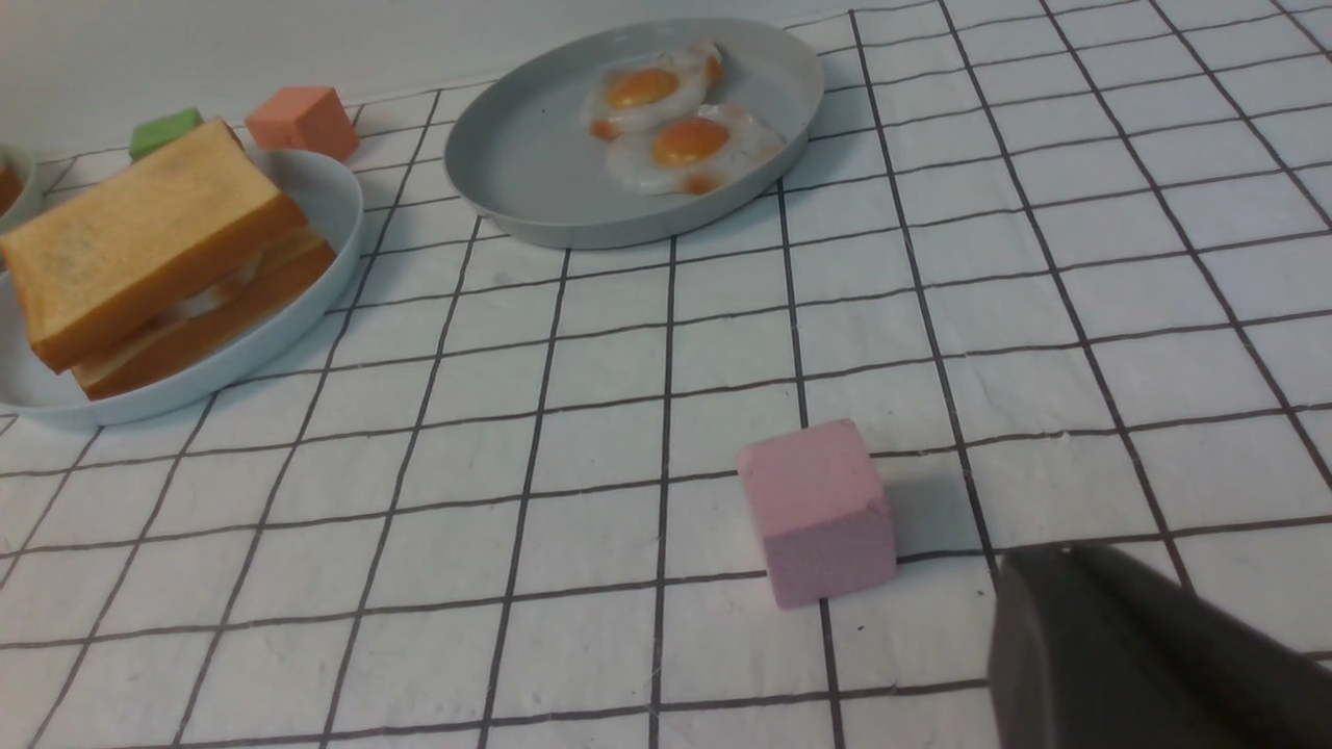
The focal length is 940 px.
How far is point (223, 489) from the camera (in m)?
0.355
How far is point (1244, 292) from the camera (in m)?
0.323
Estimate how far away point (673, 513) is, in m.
0.305
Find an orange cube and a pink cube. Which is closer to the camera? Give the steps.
Orange cube: at (298, 121), depth: about 49.1 cm
Pink cube: at (820, 513), depth: about 24.6 cm
Comparison: 24.6 < 49.1
Closer: pink cube
